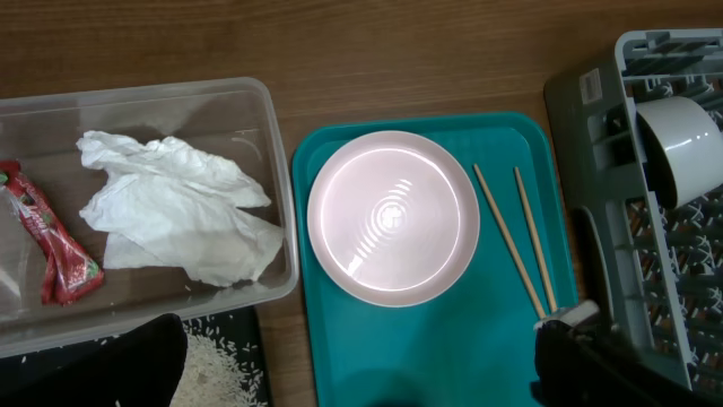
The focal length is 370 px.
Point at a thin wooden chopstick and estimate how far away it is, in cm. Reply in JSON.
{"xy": [486, 190], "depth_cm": 42.8}
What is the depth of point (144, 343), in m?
0.078
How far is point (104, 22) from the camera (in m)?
0.394
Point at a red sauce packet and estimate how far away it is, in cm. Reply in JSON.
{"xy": [73, 273], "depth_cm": 33.3}
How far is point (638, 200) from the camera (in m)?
0.364
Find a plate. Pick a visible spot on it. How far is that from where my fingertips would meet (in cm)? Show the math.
Where the fingertips would meet: pixel (358, 334), depth ≈ 9.5 cm
Plate: pixel (392, 215), depth ≈ 40.4 cm
Forward = object depth - fingertip depth = 40.4 - 9.5 = 30.9 cm
Right of the fingertips ≈ 3.4 cm
Down from the fingertips ≈ -2.2 cm
Distance = sqrt(forward^2 + right^2 + down^2) = sqrt(30.9^2 + 3.4^2 + (-2.2)^2) = 31.2 cm
